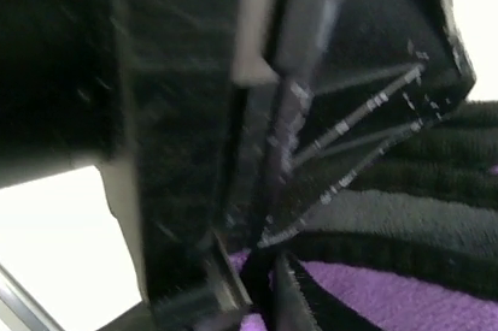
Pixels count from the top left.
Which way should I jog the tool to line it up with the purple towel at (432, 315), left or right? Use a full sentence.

To reach the purple towel, the hand has to go right.

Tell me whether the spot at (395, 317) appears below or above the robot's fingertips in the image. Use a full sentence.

In the image, the spot at (395, 317) is below the robot's fingertips.

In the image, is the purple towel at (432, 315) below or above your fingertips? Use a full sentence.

In the image, the purple towel at (432, 315) is below the fingertips.

